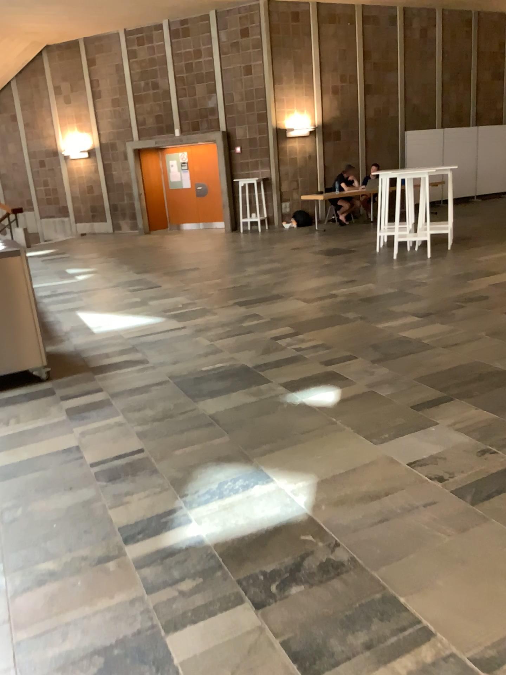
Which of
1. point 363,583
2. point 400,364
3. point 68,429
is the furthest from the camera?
point 400,364

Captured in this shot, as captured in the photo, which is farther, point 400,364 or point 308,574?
point 400,364

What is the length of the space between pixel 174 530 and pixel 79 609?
19.7 inches

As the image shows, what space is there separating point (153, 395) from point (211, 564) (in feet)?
6.00

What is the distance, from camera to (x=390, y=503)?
243 cm

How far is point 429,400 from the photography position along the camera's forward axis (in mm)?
3377

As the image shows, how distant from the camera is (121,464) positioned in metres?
2.96

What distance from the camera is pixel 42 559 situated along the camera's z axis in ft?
7.45

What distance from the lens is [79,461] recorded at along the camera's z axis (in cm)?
304

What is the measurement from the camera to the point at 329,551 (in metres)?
2.17

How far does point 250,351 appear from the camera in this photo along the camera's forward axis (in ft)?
15.0

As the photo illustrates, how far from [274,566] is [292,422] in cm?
124

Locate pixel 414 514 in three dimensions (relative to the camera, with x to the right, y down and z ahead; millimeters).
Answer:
(677, 769, 2344)

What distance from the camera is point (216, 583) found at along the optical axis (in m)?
2.06

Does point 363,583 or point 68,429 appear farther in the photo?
point 68,429

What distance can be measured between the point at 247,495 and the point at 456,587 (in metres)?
0.98

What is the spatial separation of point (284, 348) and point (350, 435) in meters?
1.57

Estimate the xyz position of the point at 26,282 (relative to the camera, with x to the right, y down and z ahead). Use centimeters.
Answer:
(-166, -35, 413)

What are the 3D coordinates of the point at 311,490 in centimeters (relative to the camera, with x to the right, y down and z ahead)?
(27, 74, 258)

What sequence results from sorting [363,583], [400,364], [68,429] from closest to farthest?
[363,583], [68,429], [400,364]

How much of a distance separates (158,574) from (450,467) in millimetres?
1425

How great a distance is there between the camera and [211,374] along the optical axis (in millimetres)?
4141
